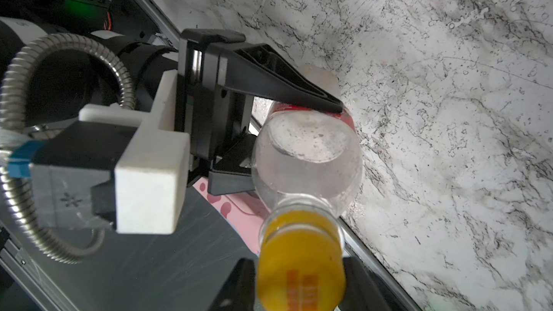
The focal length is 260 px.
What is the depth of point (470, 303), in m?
0.318
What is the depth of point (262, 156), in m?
0.139
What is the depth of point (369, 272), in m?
0.337
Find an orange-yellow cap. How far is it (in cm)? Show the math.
Position in the image: (301, 280)
Opposite edges: (258, 266), (343, 266)
Apparent size = 343 - 258 = 85 px
Real size ≈ 2.7 cm
Depth = focal length × real size / apparent size = 260 × 2.7 / 85 = 8.3 cm
